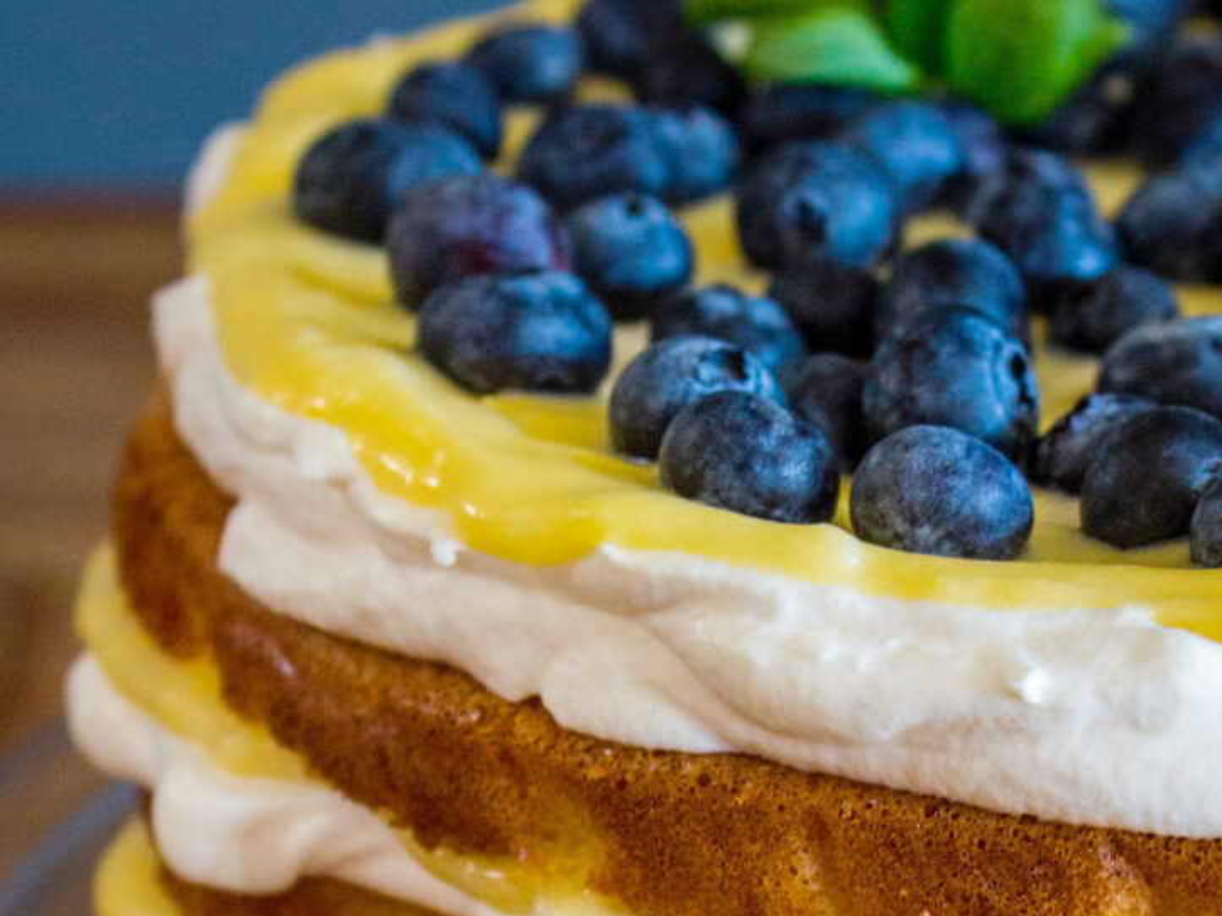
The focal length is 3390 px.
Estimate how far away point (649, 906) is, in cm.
25.4
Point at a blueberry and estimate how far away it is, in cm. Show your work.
Location: (516, 333)
Endpoints: (418, 327), (611, 340)
Span in pixels = √((611 - 418)² + (340 - 327)²) = 193 px
True span ≈ 1.6 cm
Depth = focal length · true span / span in pixels = 3390 · 1.6 / 193 = 28.1 cm
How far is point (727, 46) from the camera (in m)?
0.369
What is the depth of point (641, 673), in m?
0.251
